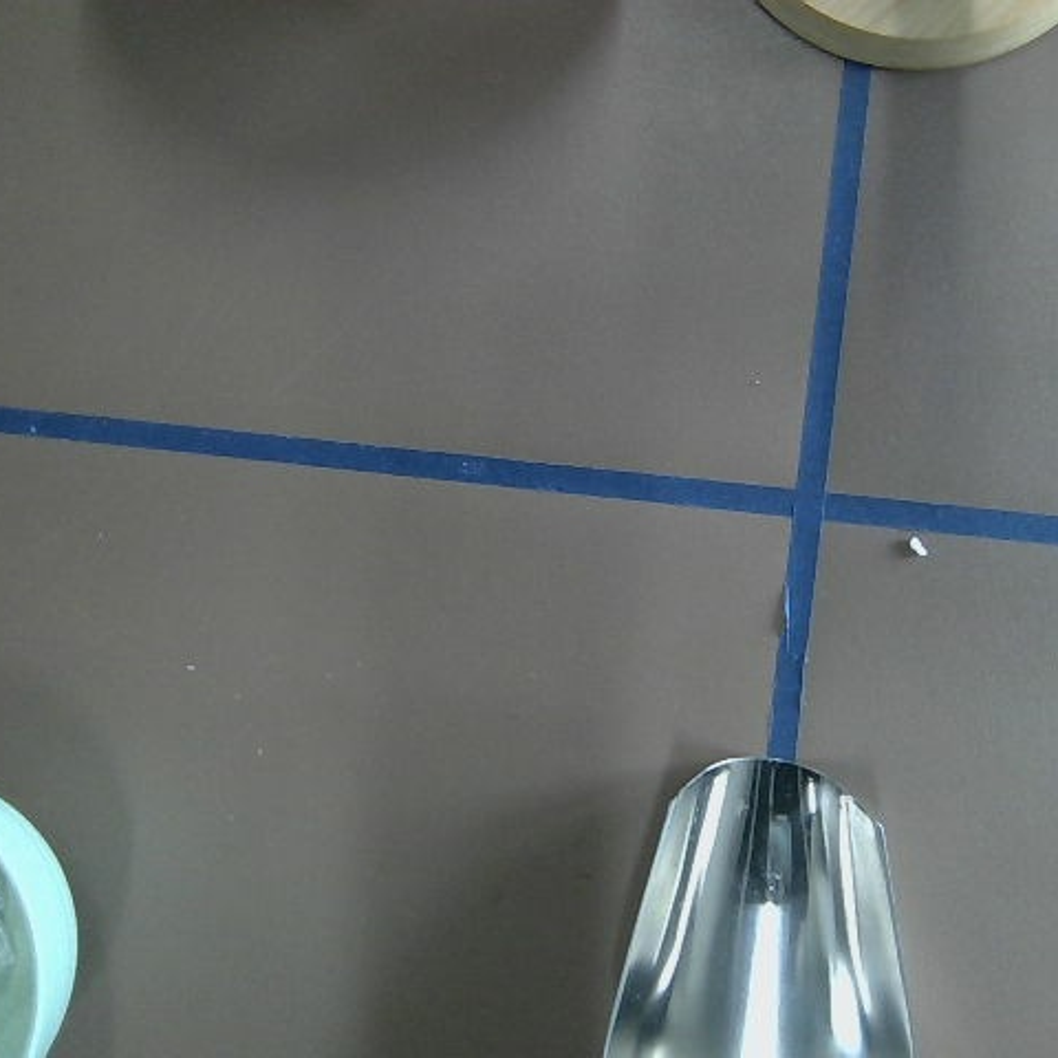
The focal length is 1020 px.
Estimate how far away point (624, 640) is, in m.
0.361
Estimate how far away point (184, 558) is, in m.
0.376
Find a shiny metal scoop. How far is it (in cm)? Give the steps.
Location: (763, 953)
Endpoints: (640, 908), (891, 908)
Apparent size = 891 - 640 = 251 px
Actual size ≈ 8.2 cm
Depth = focal length × actual size / apparent size = 1020 × 8.2 / 251 = 33.3 cm
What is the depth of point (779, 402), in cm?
36.0
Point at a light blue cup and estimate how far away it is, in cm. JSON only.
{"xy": [14, 1023], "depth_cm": 35.6}
